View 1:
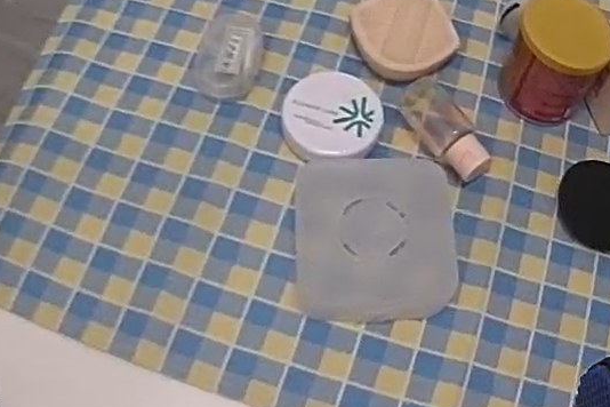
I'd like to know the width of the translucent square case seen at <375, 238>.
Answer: 80 millimetres
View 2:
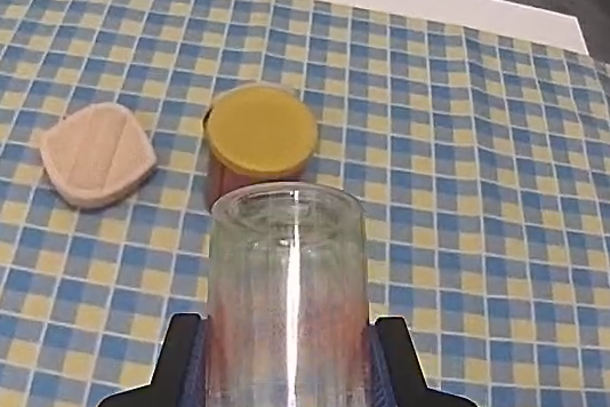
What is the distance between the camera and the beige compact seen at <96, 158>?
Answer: 384 millimetres
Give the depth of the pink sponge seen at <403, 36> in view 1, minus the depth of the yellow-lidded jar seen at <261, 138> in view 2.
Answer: 60 millimetres
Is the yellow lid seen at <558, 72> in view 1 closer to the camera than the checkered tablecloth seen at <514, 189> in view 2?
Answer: yes
